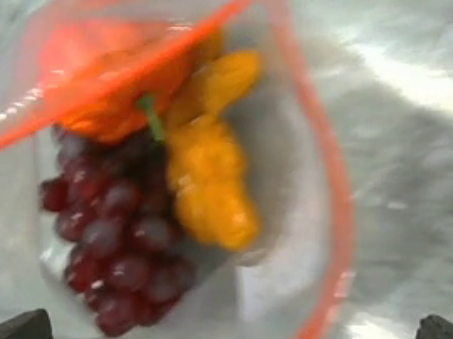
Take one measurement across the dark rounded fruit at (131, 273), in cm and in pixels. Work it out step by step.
Actual span: about 2.1 cm
Edges: (108, 273), (150, 273)
Span in the image = 150 - 108 = 42 px
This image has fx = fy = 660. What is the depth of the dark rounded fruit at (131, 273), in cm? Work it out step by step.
Distance from the camera = focal length * actual span / span in the image = 660 * 2.1 / 42 = 33.0 cm
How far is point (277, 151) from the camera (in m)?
0.381
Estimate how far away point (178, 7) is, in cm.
40.5
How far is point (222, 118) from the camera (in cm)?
39.5
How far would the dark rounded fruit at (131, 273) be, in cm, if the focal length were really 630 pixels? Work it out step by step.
Distance from the camera = focal length * actual span / span in the image = 630 * 2.1 / 42 = 31.5 cm
